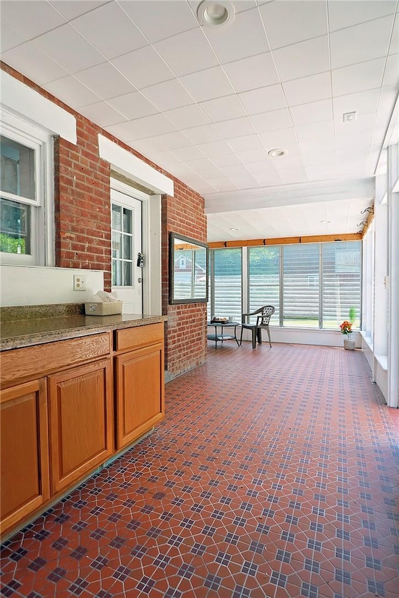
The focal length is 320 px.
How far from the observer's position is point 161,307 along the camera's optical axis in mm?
4184

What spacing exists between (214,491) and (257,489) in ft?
0.84

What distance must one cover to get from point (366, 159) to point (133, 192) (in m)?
2.72

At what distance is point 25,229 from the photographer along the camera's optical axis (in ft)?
7.84

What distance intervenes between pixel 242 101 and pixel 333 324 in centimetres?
612

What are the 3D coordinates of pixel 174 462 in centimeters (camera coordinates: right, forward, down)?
(-17, 222, 112)

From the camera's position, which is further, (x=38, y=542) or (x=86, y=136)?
(x=86, y=136)

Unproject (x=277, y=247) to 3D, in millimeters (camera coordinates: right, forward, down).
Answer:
(1973, 8172, -1289)

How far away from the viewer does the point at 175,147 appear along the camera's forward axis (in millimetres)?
3406

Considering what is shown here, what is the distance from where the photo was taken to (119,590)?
1271 mm

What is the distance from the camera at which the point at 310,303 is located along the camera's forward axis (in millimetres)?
7852

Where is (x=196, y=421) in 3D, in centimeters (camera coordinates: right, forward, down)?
(-3, 290, 110)

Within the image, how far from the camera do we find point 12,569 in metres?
1.37

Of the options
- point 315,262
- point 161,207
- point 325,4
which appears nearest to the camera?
point 325,4

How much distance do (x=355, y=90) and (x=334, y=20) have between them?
2.47 feet

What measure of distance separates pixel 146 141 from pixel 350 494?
3.36 meters

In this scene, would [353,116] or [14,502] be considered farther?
[353,116]

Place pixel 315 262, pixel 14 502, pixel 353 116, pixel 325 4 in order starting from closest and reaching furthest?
pixel 14 502
pixel 325 4
pixel 353 116
pixel 315 262

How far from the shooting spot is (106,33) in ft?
6.13

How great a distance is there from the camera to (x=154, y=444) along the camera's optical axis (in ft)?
8.11

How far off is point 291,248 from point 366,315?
7.83 feet

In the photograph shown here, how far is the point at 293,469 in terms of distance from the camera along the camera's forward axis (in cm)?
212

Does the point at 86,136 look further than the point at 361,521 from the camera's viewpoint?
Yes
